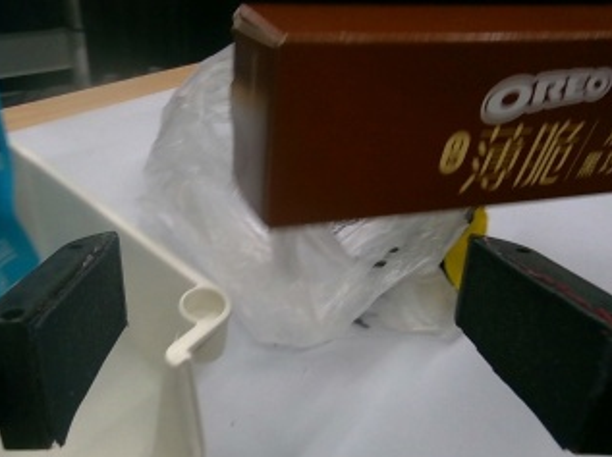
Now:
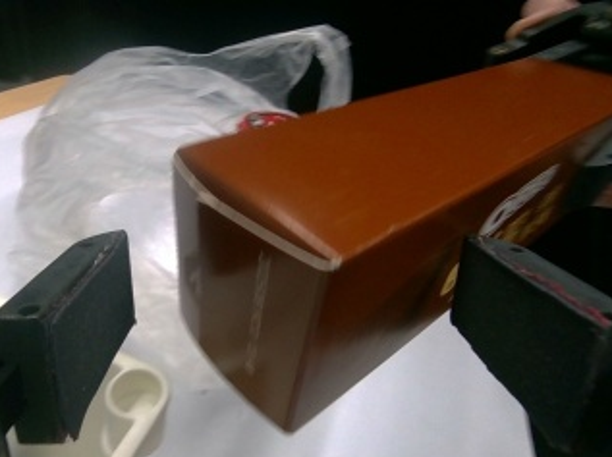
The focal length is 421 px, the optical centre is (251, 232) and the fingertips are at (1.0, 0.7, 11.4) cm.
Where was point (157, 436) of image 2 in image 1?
[214, 343]
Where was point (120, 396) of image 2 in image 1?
[194, 307]
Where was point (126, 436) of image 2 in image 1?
[189, 333]
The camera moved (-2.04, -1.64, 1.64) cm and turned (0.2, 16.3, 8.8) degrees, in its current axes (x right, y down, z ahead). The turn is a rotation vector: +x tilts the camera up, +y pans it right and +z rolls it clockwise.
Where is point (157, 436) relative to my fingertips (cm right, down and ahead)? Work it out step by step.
Match in image 1: (214, 343)
Lens distortion: small
Without the rotation = (214, 343) rotated by (-0.2, -16.3, -8.8) degrees = (106, 366)
Disparity in y = 366 - 436 = -70 px
Pixels from centre = 366 - 232 = 134 px
Depth = (focal length * move down - pixels from centre * move ahead) / disparity = (421 * (-1.64) - 134 * 1.64) / (-70) = (-690.44 - 219.76) / (-70) = -910.2 / (-70) = 13.0 cm
Right of the camera = (x - centre x) * depth / focal length = (157 - 251) * 13.0 / 421 = -2.9 cm
Down from the camera = (y - centre y) * depth / focal length = (436 - 232) * 13.0 / 421 = 6.3 cm
From the fingertips = (right, down, depth) - fingertips = (-2.9, 6.3, 13.0) - (1.0, 0.7, 11.4) = (-3.9, 5.6, 1.6) cm
Between the fingers? no
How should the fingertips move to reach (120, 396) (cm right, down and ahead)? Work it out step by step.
Match in image 1: (194, 307)
Lens distortion: small
Without the rotation = (194, 307) rotated by (-0.2, -16.3, -8.8) degrees = (78, 333)
Disparity in y = 333 - 396 = -63 px
Pixels from centre = 333 - 232 = 101 px
Depth = (focal length * move down - pixels from centre * move ahead) / disparity = (421 * (-1.64) - 101 * 1.64) / (-63) = (-690.44 - 165.64) / (-63) = -856.08 / (-63) = 13.6 cm
Right of the camera = (x - centre x) * depth / focal length = (120 - 251) * 13.6 / 421 = -4.2 cm
Down from the camera = (y - centre y) * depth / focal length = (396 - 232) * 13.6 / 421 = 5.3 cm
From the fingertips = (right, down, depth) - fingertips = (-4.2, 5.3, 13.6) - (1.0, 0.7, 11.4) = (-5.2, 4.6, 2.2) cm
Between the fingers? no
